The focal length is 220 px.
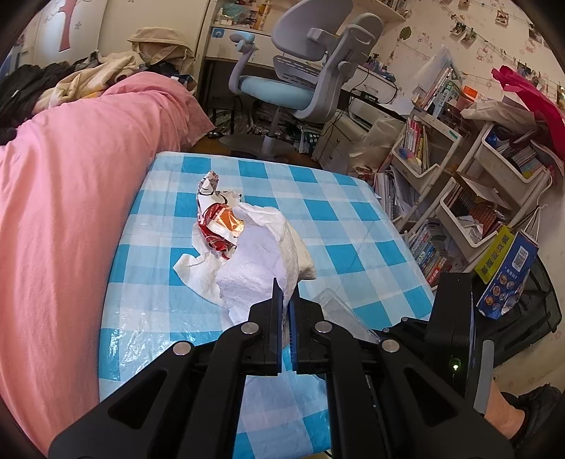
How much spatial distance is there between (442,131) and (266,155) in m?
0.836

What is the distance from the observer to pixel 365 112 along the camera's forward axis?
3.489 ft

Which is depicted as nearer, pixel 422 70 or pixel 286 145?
pixel 422 70

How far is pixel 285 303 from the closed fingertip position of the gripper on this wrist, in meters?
0.031

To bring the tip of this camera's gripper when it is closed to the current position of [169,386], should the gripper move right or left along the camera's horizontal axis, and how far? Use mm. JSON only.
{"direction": "left", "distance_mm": 32}

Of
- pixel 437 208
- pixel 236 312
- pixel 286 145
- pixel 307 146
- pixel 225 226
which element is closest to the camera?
pixel 236 312

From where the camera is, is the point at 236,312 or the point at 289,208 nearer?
the point at 236,312

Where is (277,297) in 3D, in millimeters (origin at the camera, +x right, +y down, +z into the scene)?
(-2, 31, 96)

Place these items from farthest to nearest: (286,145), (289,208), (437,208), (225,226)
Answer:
(286,145) → (437,208) → (289,208) → (225,226)

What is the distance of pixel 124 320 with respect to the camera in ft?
0.555

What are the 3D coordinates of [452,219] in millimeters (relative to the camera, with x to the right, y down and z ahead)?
(642, -38, 627)

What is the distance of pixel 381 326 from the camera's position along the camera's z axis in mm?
260

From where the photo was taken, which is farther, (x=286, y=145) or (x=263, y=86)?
(x=286, y=145)

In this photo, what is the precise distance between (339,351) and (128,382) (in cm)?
7.0

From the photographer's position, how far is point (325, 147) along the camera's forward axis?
1365mm

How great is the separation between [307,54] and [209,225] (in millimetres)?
651

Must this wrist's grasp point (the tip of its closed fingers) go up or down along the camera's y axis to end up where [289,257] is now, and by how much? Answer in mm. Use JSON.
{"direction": "up", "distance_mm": 21}

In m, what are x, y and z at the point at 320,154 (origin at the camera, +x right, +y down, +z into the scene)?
(0.274, -0.522, 1.437)

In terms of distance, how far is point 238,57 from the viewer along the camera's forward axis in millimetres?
881

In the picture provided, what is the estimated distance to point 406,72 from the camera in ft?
3.334

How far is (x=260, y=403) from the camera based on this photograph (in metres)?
0.159

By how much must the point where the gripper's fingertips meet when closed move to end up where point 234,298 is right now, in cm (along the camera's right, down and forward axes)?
(-3.3, 1.4, 1.5)

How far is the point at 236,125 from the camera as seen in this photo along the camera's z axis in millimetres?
1381

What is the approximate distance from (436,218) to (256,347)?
1053mm

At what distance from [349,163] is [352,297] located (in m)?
0.958

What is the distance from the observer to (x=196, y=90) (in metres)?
0.890

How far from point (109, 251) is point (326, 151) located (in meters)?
1.382
